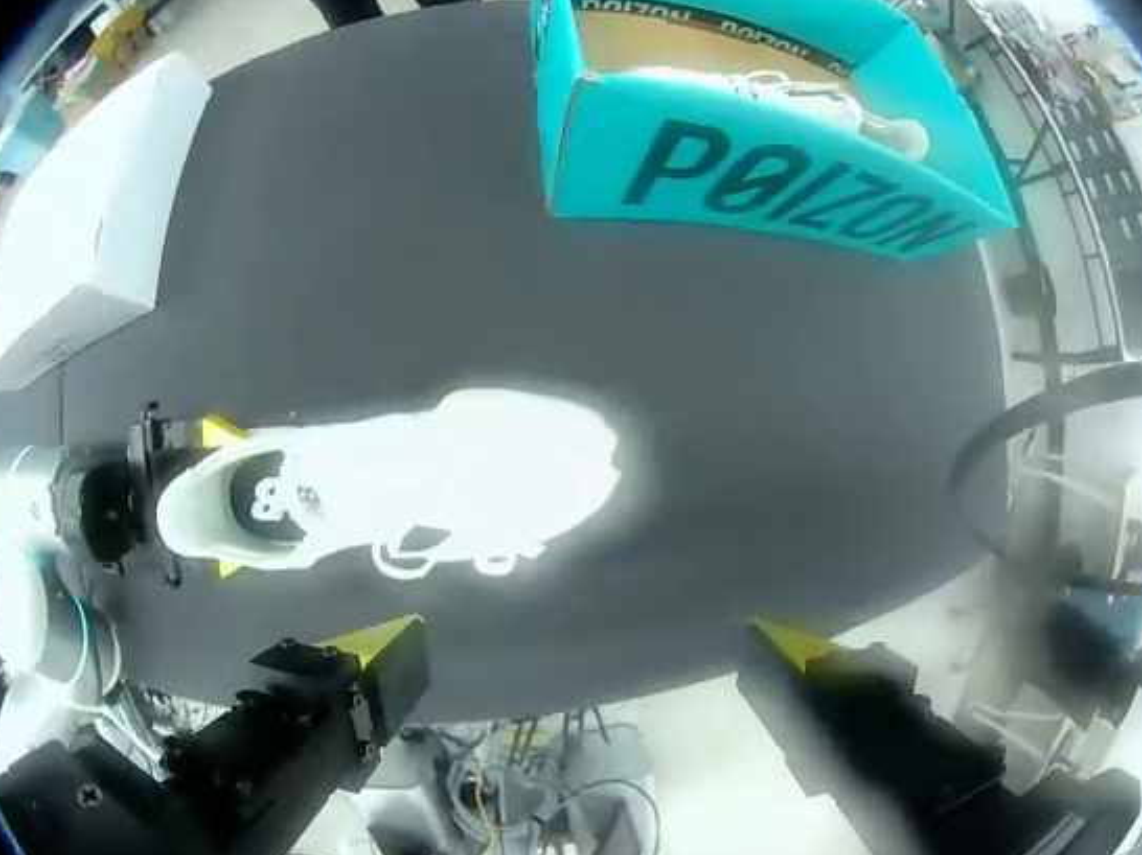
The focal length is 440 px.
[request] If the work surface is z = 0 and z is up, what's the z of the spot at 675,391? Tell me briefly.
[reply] Relative to the work surface, the height of the spot at 675,391 is 0.0cm.
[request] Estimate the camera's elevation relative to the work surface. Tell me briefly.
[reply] The camera is 31.0cm above the work surface.
